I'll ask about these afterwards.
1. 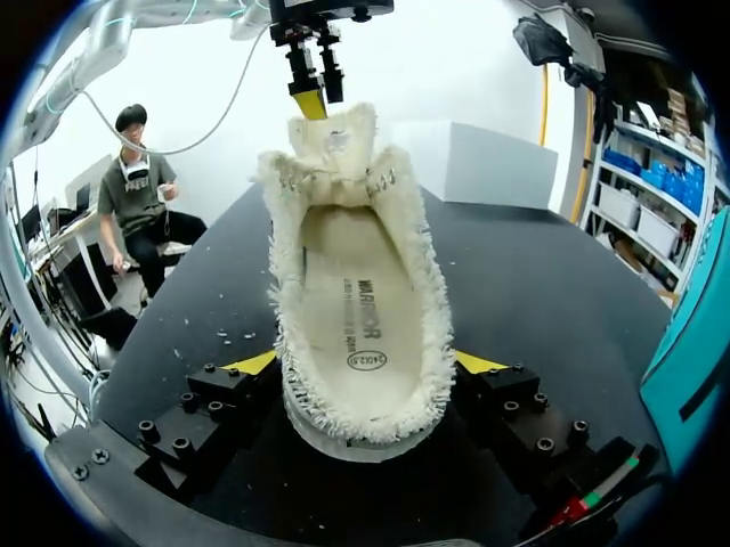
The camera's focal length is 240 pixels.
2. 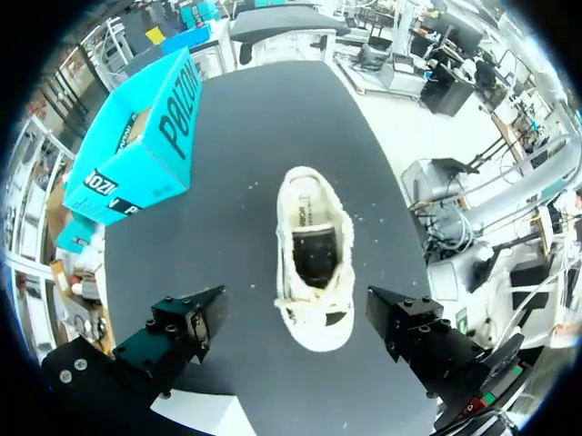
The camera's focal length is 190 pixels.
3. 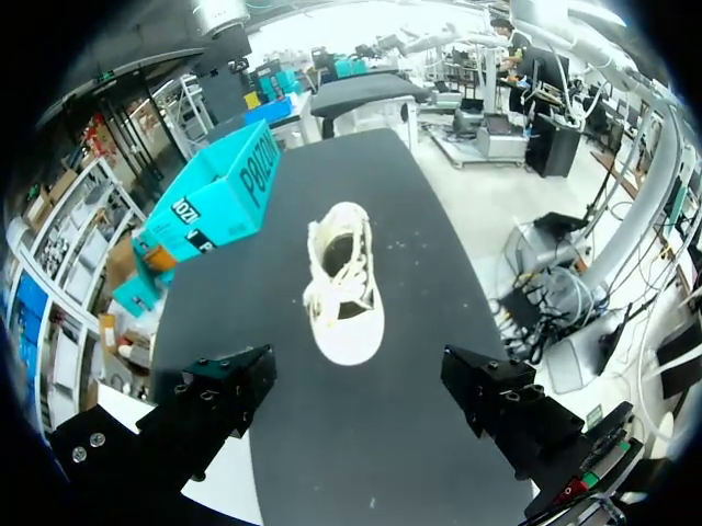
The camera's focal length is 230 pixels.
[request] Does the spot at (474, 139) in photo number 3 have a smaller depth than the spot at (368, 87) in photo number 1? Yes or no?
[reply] no
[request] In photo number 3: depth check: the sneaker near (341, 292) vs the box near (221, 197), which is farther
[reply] box
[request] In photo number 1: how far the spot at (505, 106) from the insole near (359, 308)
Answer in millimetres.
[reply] 1914
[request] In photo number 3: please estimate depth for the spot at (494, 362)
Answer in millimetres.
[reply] 74
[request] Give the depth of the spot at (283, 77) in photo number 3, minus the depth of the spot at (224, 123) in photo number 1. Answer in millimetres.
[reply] 216
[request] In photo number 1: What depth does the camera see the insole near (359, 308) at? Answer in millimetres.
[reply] 128
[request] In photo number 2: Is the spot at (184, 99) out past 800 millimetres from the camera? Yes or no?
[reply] no
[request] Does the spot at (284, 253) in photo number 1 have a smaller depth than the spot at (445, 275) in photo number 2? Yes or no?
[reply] yes
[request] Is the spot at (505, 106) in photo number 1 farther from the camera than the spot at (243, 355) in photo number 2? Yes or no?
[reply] yes
